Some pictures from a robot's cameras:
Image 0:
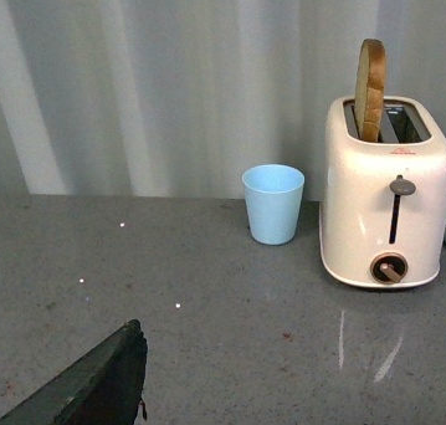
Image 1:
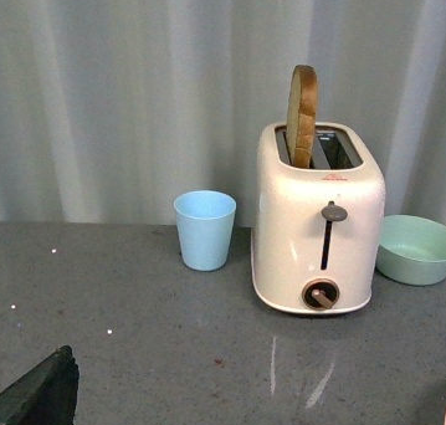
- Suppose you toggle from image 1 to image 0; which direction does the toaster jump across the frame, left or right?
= right
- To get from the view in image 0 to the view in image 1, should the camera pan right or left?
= right
